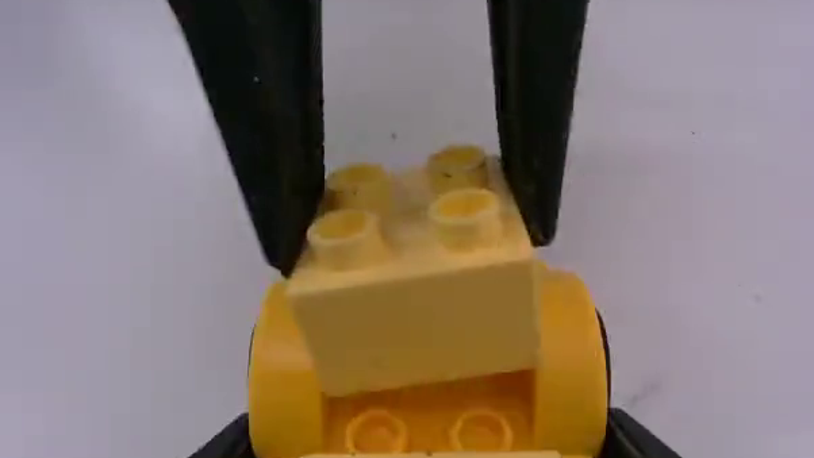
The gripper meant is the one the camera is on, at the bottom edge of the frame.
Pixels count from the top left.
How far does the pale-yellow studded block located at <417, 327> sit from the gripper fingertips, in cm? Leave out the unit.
3.5
